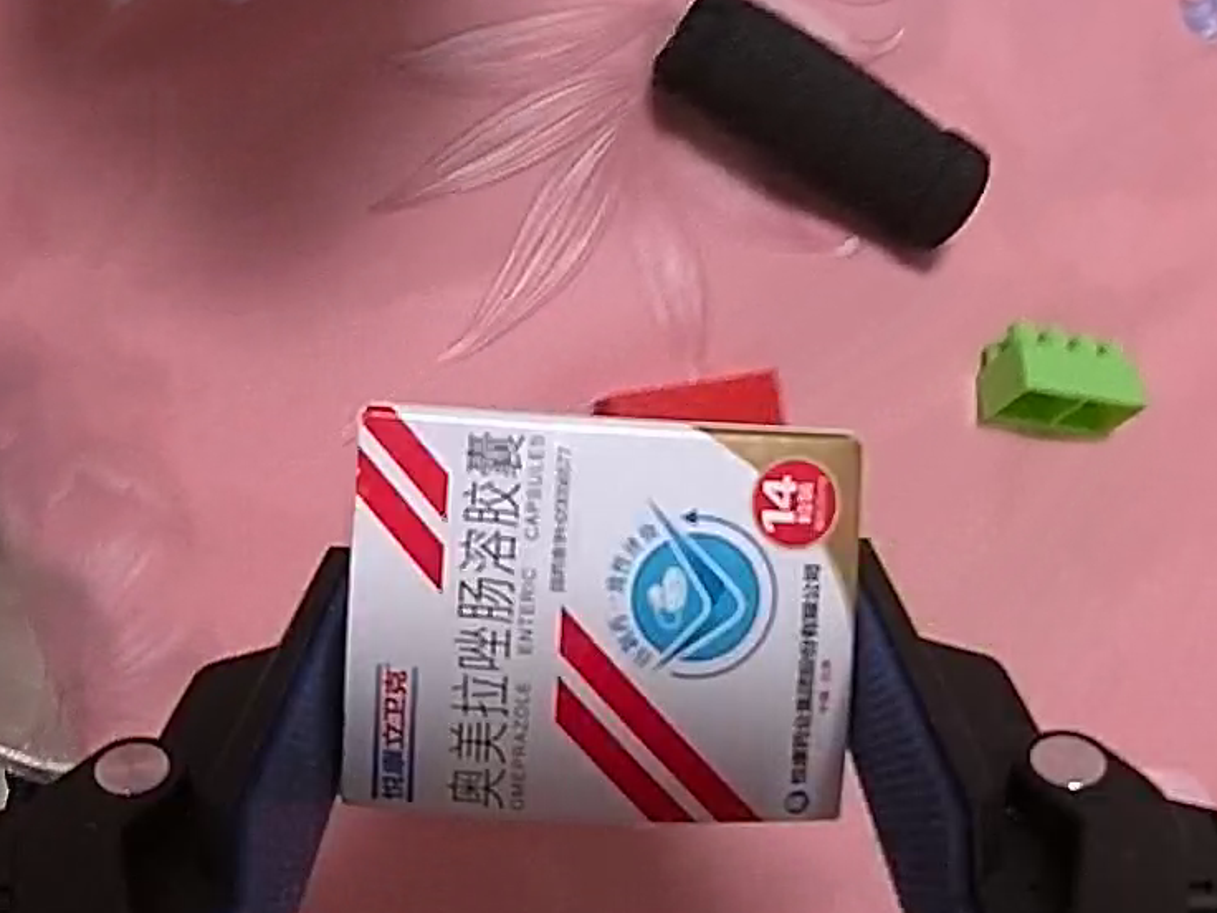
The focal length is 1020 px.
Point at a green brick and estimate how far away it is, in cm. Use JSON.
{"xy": [1042, 379], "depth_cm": 23.6}
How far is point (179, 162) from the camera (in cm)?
23.4
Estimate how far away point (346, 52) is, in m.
0.244
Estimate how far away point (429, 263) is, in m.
0.238
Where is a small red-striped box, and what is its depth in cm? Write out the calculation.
Location: (592, 617)
Opposite edges: (349, 606), (852, 635)
Size in the image = √((852 − 349)² + (635 − 606)²) = 504 px
Real size ≈ 5.3 cm
Distance from the camera = focal length × real size ÷ size in the image = 1020 × 5.3 ÷ 504 = 10.7 cm
